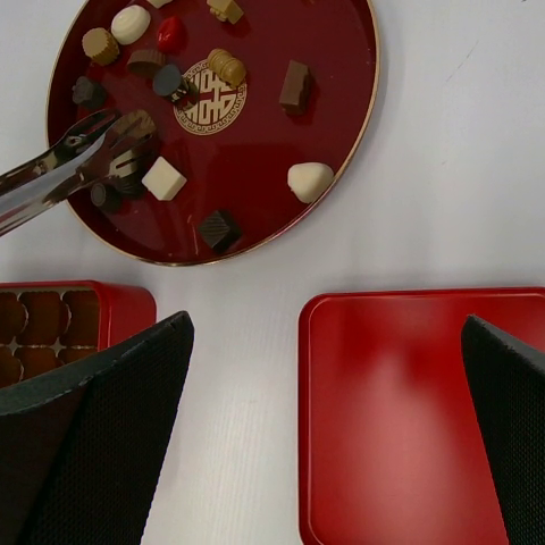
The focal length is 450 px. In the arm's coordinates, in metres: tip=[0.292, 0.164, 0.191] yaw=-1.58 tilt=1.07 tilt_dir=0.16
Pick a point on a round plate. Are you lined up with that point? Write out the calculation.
Round plate: at (236, 144)
Where the gripper would land if lowered vertically: (397, 337)
Gap right in the picture ≈ -0.128 m
Gap up in the picture ≈ 0.156 m
Picture right, in the arm's axes = (cos(yaw), sin(yaw)) = (cos(-1.58), sin(-1.58)) = (-0.009, -1.000)
Picture up, in the arm's axes = (-sin(yaw), cos(yaw)) = (1.000, -0.009)
Move = gap right × picture right + gap up × picture up = -0.128 × (-0.009, -1.000) + 0.156 × (1.000, -0.009) = (0.157, 0.127) m
Goal = tip + move = (0.292, 0.164) + (0.157, 0.127) = (0.449, 0.291) m
Distance to move = √(0.157² + 0.127²) = 0.202 m
Lined up (within 0.02 m)? 0.202 ≥ 0.02, so no
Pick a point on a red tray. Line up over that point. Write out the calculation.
Red tray: at (395, 474)
Where the gripper would land if lowered vertically: (397, 337)
Gap right in the picture ≈ -0.003 m
Gap up in the picture ≈ -0.092 m
Picture right, in the arm's axes = (cos(yaw), sin(yaw)) = (cos(-1.58), sin(-1.58)) = (-0.009, -1.000)
Picture up, in the arm's axes = (-sin(yaw), cos(yaw)) = (1.000, -0.009)
Move = gap right × picture right + gap up × picture up = -0.003 × (-0.009, -1.000) + (-0.092) × (1.000, -0.009) = (-0.092, 0.004) m
Goal = tip + move = (0.292, 0.164) + (-0.092, 0.004) = (0.200, 0.168) m
Distance to move = √((-0.092)² + 0.004²) = 0.092 m
Already lined up (within 0.02 m)? 0.092 ≥ 0.02, so no
